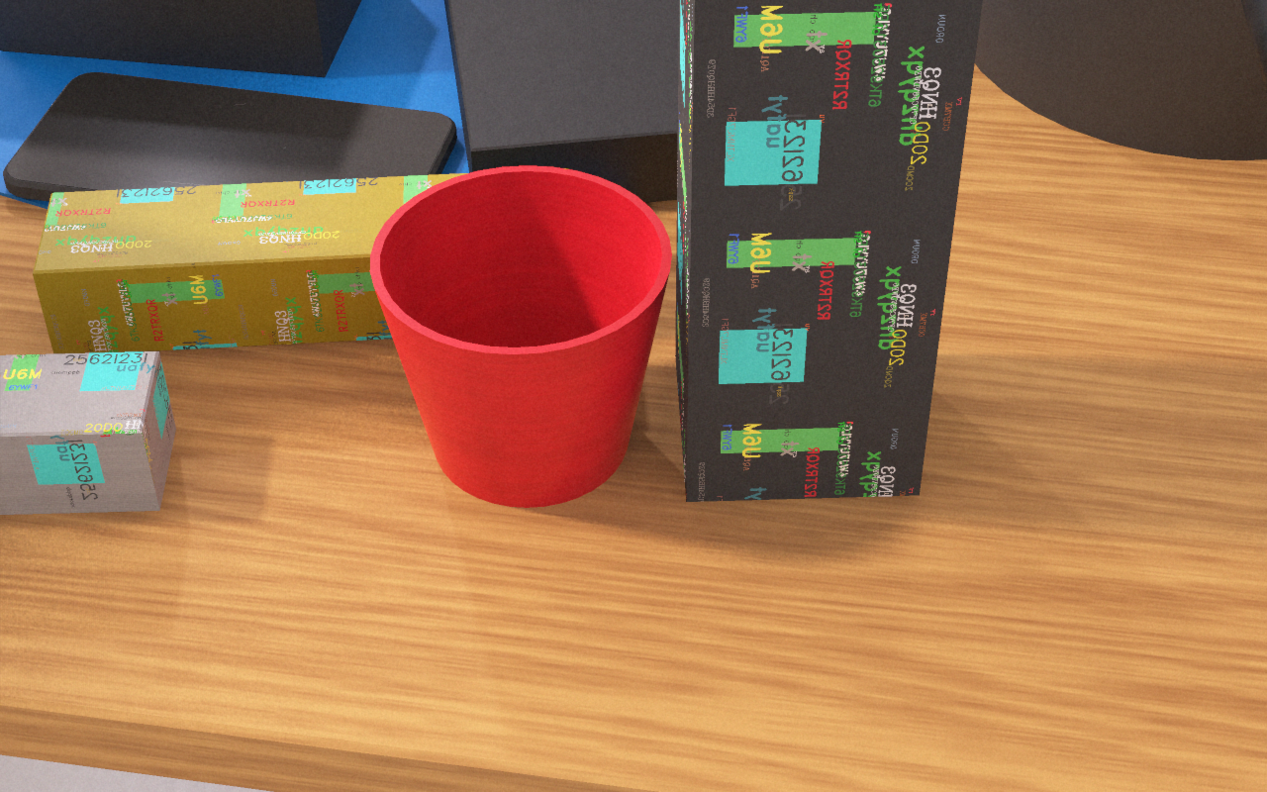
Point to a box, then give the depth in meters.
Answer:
(216, 264), 0.665 meters

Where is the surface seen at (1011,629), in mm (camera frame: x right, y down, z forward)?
(112, 69, 597)

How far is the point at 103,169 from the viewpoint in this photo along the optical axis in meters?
0.752

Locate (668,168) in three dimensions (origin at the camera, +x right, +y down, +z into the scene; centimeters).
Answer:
(1.3, -8.3, 73.9)

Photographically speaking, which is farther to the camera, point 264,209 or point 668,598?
point 264,209

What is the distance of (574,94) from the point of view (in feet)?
2.448

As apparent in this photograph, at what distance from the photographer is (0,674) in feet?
1.922

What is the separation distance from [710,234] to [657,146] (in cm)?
17.5

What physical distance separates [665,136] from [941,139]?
0.200 m

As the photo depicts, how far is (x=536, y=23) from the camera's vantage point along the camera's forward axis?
78.2 centimetres

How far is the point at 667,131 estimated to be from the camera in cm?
72.9

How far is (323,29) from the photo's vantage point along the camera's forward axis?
80.1 centimetres

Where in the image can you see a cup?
(522, 292)

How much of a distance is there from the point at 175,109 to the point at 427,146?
10.3 centimetres

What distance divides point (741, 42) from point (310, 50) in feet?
1.070

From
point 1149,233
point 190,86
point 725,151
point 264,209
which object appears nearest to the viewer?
point 725,151

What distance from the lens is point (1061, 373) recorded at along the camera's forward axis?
0.680 metres

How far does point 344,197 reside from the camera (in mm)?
690

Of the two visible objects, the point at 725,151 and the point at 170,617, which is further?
the point at 170,617
